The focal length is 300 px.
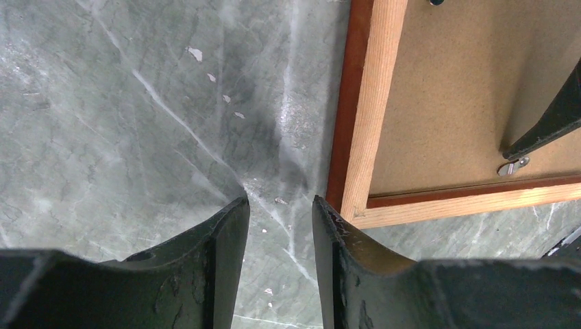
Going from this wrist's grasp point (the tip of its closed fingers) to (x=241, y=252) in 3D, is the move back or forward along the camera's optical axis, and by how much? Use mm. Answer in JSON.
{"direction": "back", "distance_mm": 18}

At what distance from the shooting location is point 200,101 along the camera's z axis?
123mm

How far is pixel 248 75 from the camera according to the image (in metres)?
0.12

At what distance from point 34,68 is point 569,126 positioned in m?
0.21

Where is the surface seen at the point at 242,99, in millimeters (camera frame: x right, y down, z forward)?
(-21, -29, 128)

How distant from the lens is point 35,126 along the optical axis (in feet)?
0.37

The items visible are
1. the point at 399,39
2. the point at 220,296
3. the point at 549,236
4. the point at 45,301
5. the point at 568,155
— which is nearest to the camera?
the point at 45,301

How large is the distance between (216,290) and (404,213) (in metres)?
0.11

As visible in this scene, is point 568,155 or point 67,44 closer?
point 67,44

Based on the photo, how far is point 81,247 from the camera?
13.9 cm

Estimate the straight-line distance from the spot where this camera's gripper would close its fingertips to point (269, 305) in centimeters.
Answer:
8.6

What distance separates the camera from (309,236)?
0.17 meters

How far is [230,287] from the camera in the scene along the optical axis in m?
0.11

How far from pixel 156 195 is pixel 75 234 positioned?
4.1cm

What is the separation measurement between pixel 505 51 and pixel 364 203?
10.0 cm

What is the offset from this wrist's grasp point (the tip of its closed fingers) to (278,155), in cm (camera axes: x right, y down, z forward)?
(0.1, -2.3, -0.4)

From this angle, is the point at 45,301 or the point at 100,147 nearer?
the point at 45,301

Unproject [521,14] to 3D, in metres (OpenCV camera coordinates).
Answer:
(0.107, -0.070, 0.135)

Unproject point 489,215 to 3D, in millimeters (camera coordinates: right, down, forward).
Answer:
(146, 36, 214)

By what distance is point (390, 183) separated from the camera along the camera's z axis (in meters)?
0.16

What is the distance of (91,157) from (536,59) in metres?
0.21

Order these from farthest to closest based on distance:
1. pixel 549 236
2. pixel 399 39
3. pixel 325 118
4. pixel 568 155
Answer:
1. pixel 549 236
2. pixel 568 155
3. pixel 325 118
4. pixel 399 39

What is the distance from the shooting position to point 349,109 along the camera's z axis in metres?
0.13

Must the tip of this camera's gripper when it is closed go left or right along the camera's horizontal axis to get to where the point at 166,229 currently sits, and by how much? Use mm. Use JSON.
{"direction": "left", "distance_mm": 55}

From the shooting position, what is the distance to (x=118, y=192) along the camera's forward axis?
0.432 feet

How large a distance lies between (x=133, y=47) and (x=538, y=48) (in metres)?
0.19

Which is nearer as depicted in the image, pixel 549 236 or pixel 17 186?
pixel 17 186
